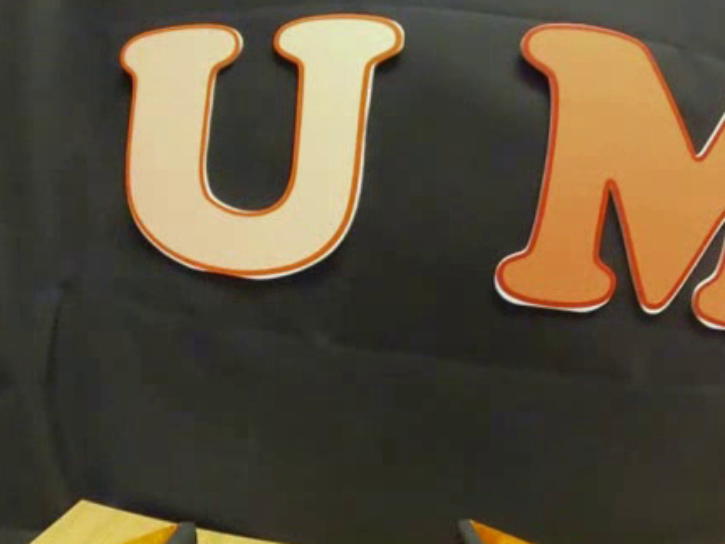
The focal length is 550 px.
Q1. Which is nearer to the camera, would you say: the spot at pixel [415, 167] or the spot at pixel [203, 517]?
A1. the spot at pixel [415, 167]

Q2. So how far away from us is the spot at pixel [511, 47] in this picture? Measure in cm. Round it.
A2. 50 centimeters

Q3. Depth of the spot at pixel [136, 12] minus depth of the spot at pixel [650, 31]? Measure in cm. Round it.
A3. 12 centimeters

